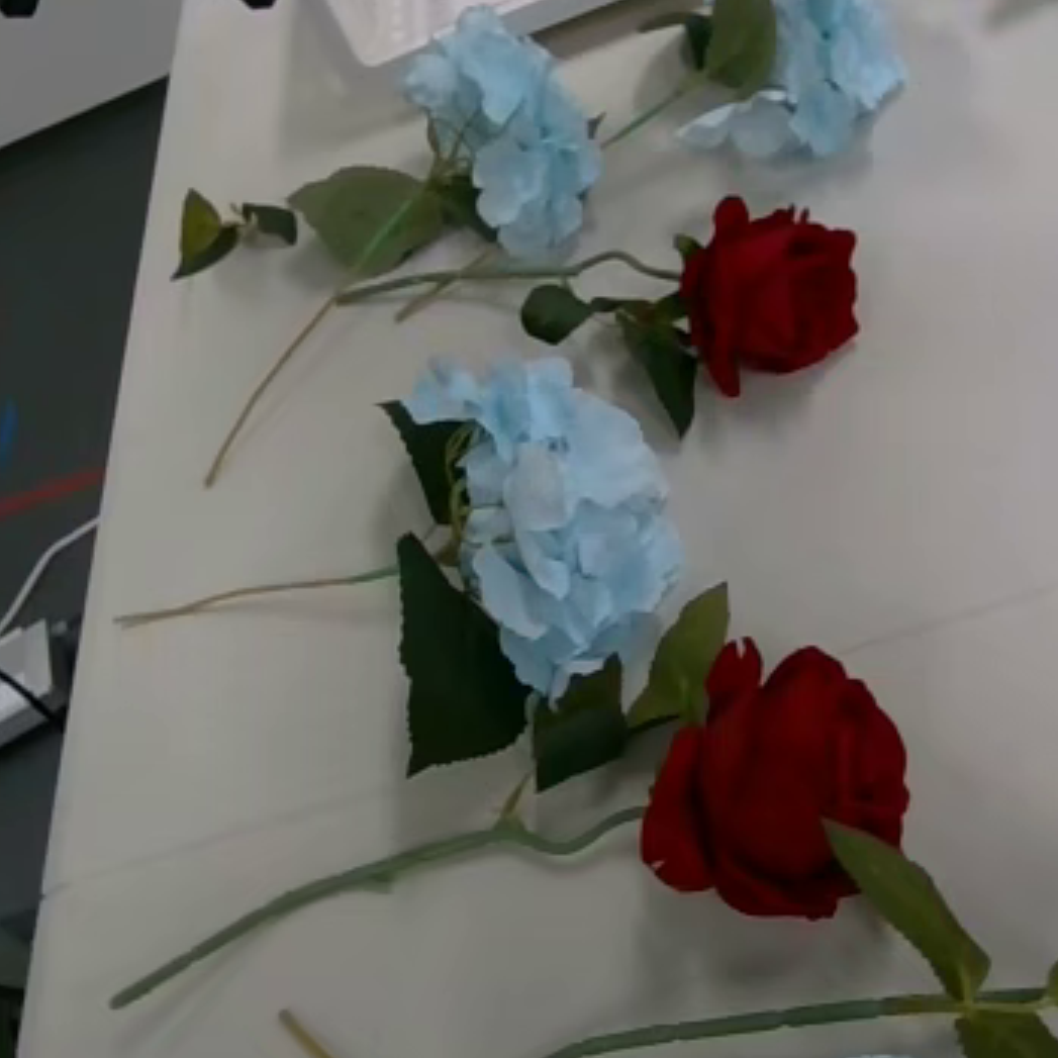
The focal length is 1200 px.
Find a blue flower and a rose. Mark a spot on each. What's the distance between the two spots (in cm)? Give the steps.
Blue flower: pixel (571, 541), depth ≈ 46.5 cm
Rose: pixel (747, 801), depth ≈ 36.9 cm
Difference across the image ≈ 8.9 cm
Depth difference = 46.5 − 36.9 = 9.6 cm
Straight-line distance = √(difference across the image² + depth difference²) = √(8.9² + 9.6²) = 13.1 cm
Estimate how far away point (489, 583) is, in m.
0.44
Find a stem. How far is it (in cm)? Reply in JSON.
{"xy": [995, 998], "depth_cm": 32.6}
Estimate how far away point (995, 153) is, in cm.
59.1
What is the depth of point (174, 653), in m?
0.58
